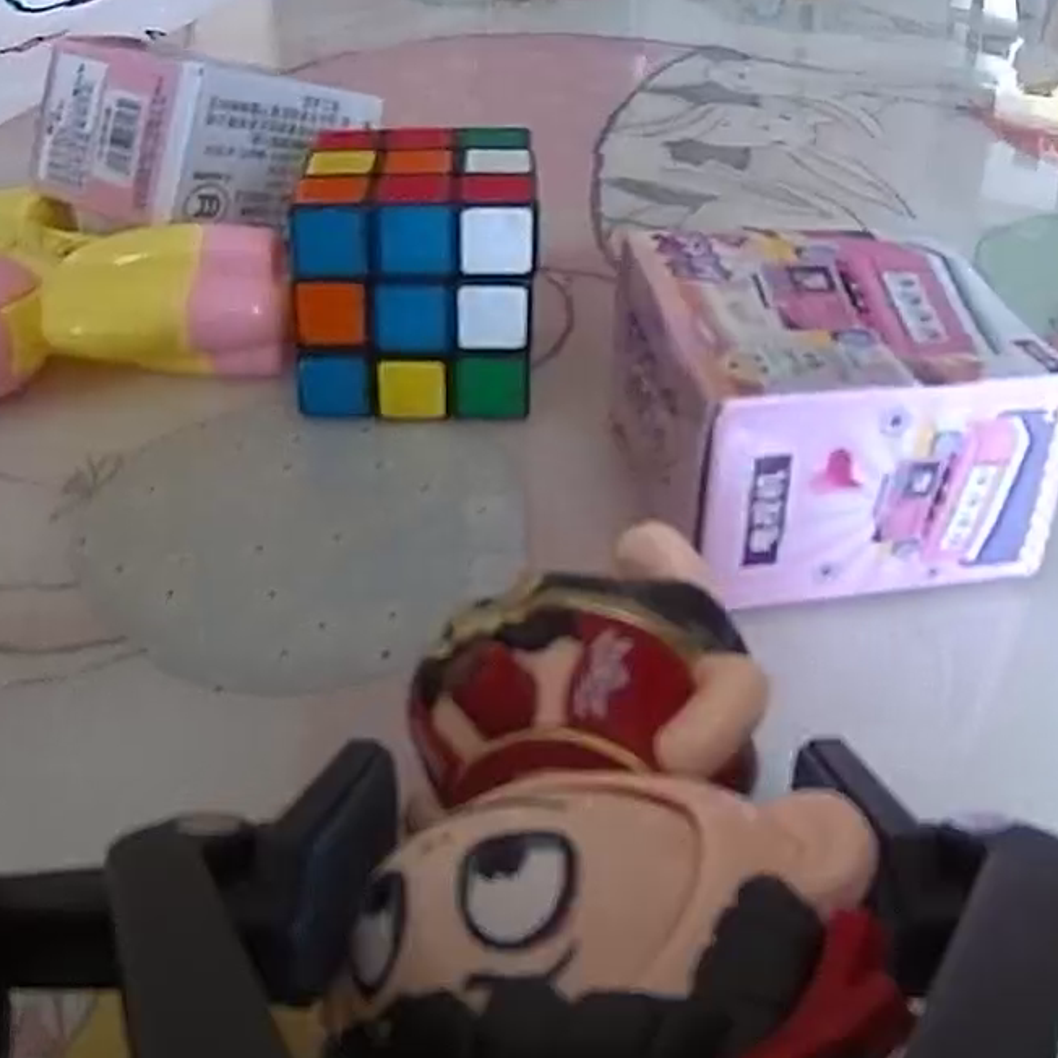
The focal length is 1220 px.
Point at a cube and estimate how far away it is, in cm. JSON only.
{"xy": [414, 224], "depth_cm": 21.9}
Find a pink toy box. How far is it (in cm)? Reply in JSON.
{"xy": [838, 408], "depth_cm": 17.8}
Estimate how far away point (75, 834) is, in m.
0.152
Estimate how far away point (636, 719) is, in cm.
11.4
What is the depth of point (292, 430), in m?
0.239
